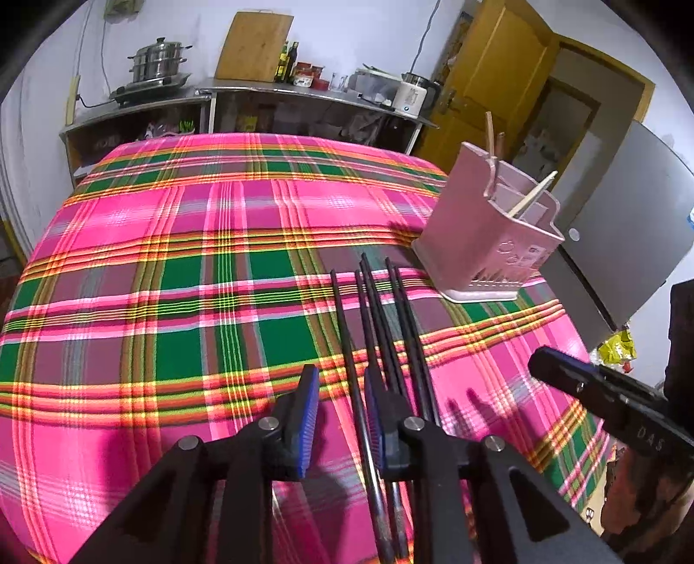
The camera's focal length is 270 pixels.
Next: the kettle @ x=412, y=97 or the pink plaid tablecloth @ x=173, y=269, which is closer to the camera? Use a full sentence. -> Of the pink plaid tablecloth @ x=173, y=269 and the kettle @ x=412, y=97, the one nearer the lens is the pink plaid tablecloth.
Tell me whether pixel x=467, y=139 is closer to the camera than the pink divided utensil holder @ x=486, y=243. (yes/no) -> no
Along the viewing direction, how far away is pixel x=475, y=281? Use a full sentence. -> The camera is separated from pixel x=475, y=281 by 25.2 cm.
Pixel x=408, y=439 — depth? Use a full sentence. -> In camera coordinates, pixel x=408, y=439 has a depth of 7.2 cm.
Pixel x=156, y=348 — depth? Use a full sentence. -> In this image, the depth of pixel x=156, y=348 is roughly 15.0 cm.
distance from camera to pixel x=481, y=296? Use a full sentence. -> The z-distance from the camera to pixel x=481, y=296 is 27.5 cm.
